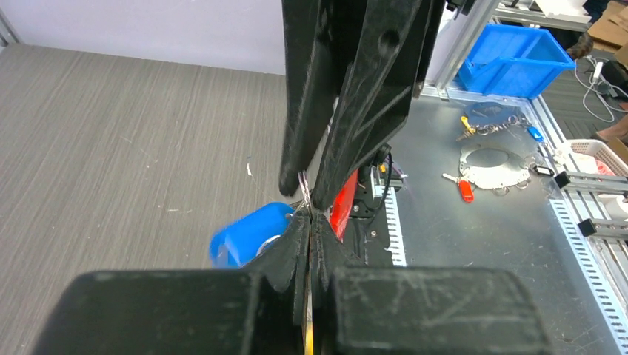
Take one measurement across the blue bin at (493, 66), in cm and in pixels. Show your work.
Real size ≈ 17.7 cm
Edge pixels: (514, 95), (521, 27)
Apparent size = √((521 - 514)² + (95 - 27)²) = 68 px
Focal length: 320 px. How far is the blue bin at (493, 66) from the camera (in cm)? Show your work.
Distance from the camera = focal length × real size / apparent size = 320 × 17.7 / 68 = 83.3 cm
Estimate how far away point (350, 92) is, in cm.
13.6
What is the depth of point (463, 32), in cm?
71.5
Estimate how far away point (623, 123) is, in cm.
207.3
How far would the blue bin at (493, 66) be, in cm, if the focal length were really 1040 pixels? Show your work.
Distance from the camera = focal length × real size / apparent size = 1040 × 17.7 / 68 = 270.7 cm
